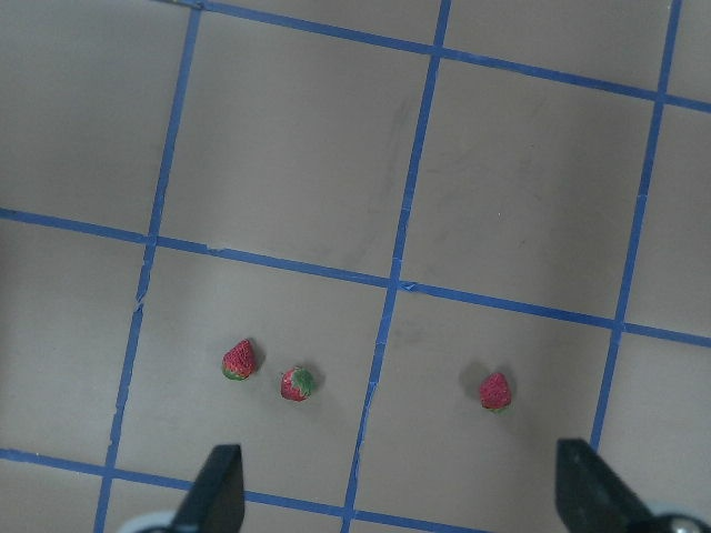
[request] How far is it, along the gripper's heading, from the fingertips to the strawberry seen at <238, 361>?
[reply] 0.333 metres in the pointing direction.
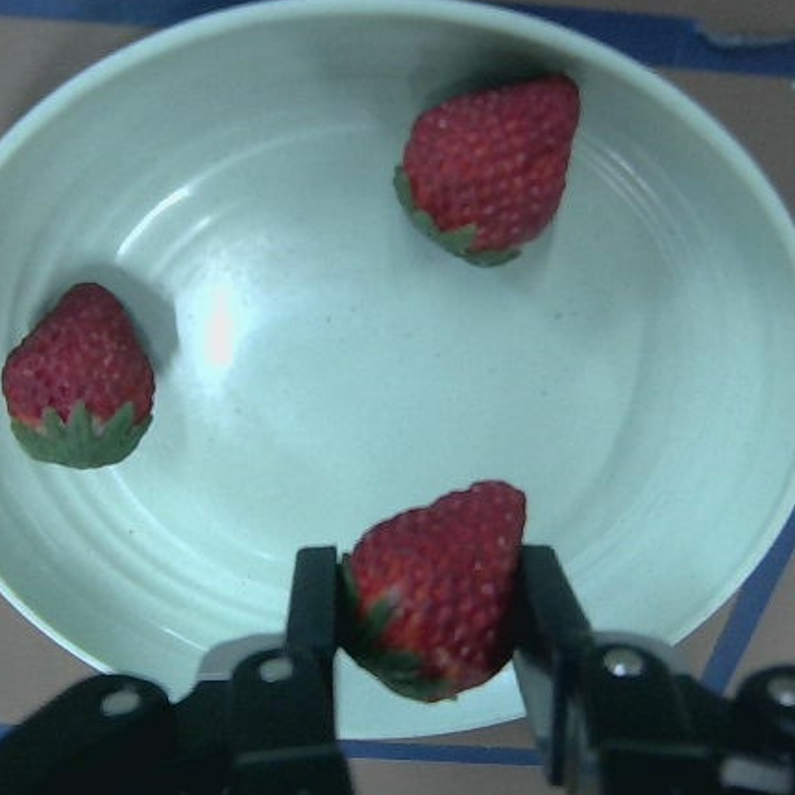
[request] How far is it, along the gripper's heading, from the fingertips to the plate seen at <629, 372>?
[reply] 0.051 metres in the pointing direction.
